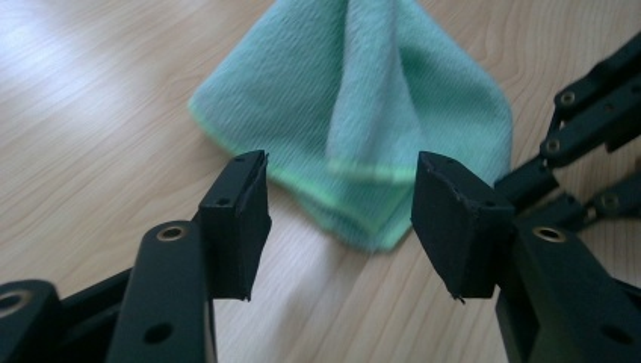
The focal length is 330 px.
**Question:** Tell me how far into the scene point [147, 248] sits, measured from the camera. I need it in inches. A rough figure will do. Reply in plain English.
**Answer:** Somewhere near 3 inches.

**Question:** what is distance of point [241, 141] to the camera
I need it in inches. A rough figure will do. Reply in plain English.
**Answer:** Depth: 7 inches.

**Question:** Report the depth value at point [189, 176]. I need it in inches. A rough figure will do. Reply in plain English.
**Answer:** Somewhere near 7 inches.

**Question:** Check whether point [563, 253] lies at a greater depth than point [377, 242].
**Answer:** no

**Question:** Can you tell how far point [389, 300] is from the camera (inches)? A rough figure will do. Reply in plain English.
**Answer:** Somewhere near 6 inches.

